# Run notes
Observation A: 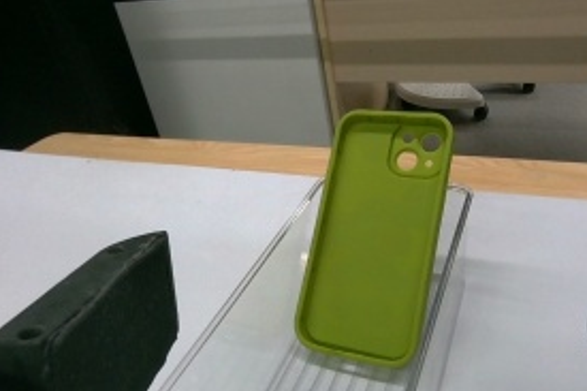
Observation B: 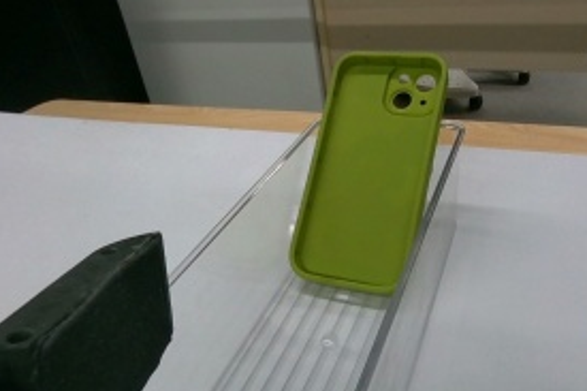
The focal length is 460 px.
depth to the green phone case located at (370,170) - 29.3 cm
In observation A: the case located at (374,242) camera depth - 28.4 cm
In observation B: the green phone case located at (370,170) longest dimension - 15.3 cm
